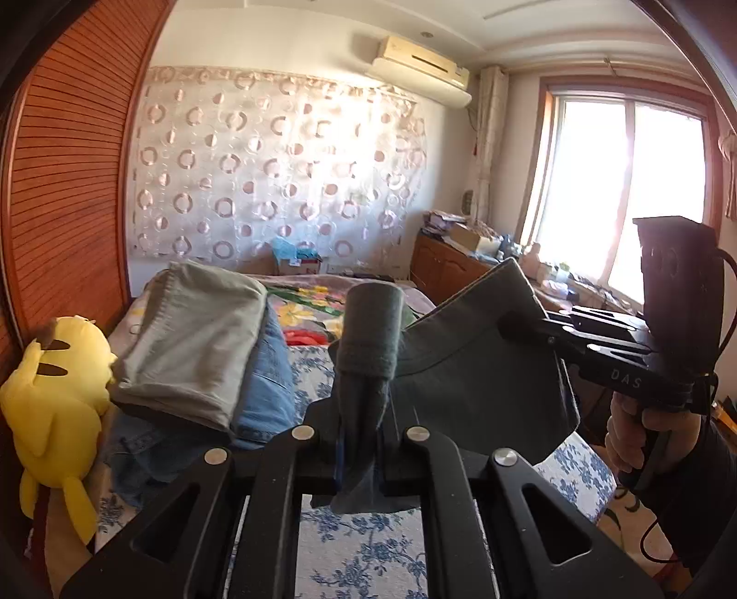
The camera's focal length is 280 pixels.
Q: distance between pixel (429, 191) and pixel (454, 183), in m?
0.30 meters.
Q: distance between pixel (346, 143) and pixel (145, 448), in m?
2.18 meters.
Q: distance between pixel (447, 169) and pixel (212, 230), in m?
2.00 meters.
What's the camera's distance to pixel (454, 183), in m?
2.32 meters.
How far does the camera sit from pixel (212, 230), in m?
1.80 meters.
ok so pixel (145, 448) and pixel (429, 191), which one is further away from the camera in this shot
Pixel (429, 191).
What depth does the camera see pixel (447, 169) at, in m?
2.24 meters.
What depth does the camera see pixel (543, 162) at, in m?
1.63 meters.
